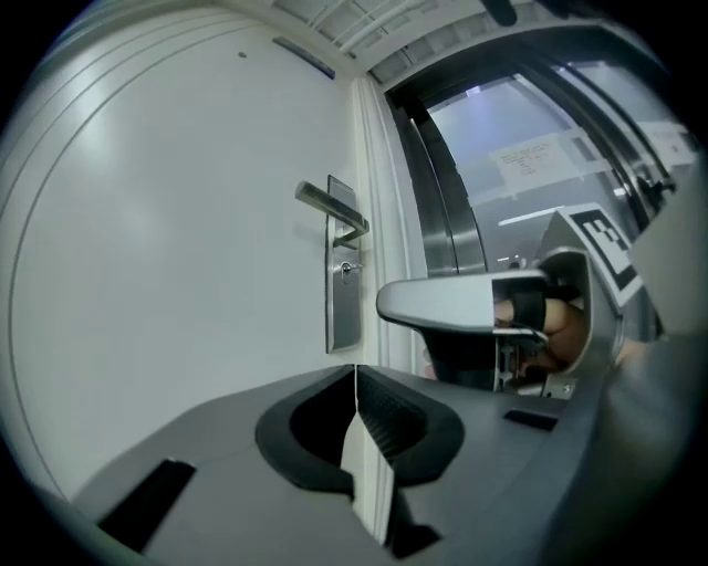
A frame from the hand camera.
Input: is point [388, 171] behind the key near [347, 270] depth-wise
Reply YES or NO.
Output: YES
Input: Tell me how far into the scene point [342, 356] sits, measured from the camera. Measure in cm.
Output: Close to 26 centimetres.
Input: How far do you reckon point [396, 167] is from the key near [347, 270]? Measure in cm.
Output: 37 centimetres
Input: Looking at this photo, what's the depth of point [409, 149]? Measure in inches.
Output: The depth is 26 inches.
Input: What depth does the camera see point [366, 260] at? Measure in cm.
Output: About 32 centimetres from the camera.
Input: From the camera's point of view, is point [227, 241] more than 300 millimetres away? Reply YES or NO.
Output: NO
